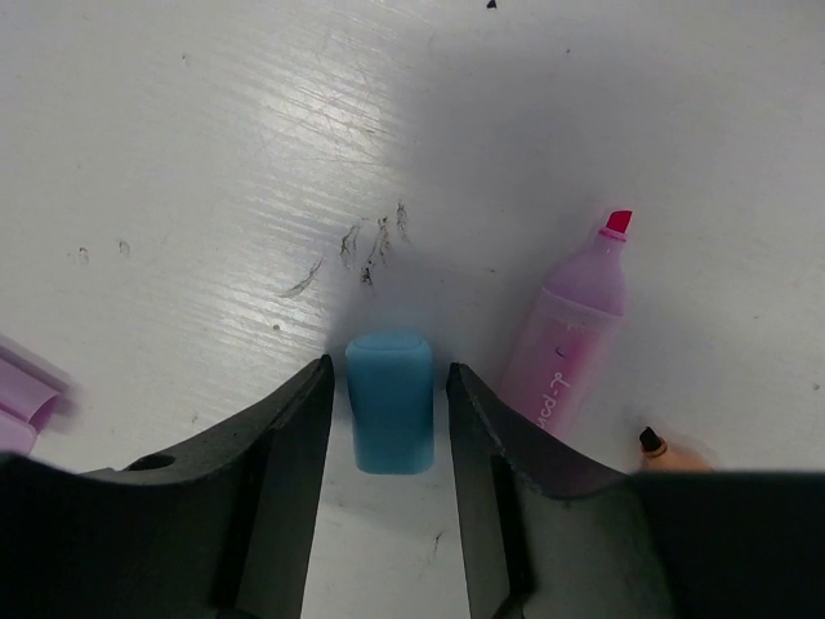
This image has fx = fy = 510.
is the pink pen left of the jaws
=> no
Operator check: the lilac pen cap at (27,399) left or right of TCP?
=> left
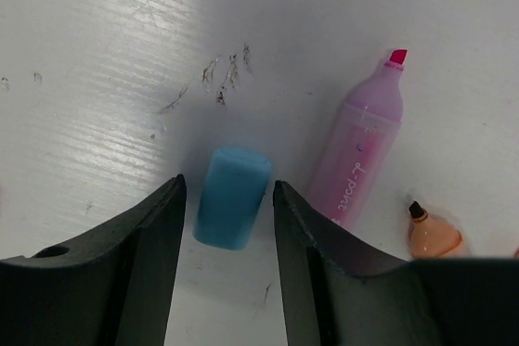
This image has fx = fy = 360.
is the pink pen at (369,119) left of the jaws
=> no
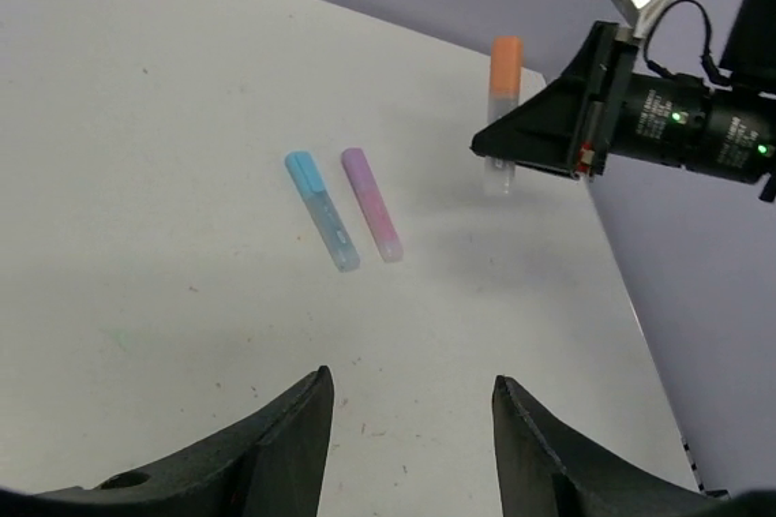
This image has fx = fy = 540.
is the orange cap left of the jaws
=> no
